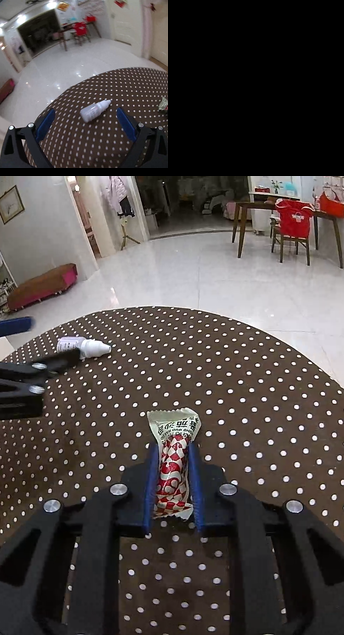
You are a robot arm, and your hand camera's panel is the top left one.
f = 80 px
Report the depth value at the spot at pixel (112, 44). (in meters) Just the number.
2.04

Compute the depth of the small white dropper bottle at (95, 110) in camera coordinates. (in meters) Just the number.
0.14

Which is the more distant of the spot at pixel (96, 49) and the spot at pixel (90, 149)?
spot at pixel (96, 49)

Of the spot at pixel (44, 57) and the spot at pixel (129, 51), which lies nearer to the camera?
spot at pixel (129, 51)

Looking at this photo, what's the depth of the spot at pixel (114, 43)? (in meters) Just the number.
2.07

Please tell me the depth of the spot at pixel (153, 101) as seen from the camera. (in meters) Just the number.
0.13

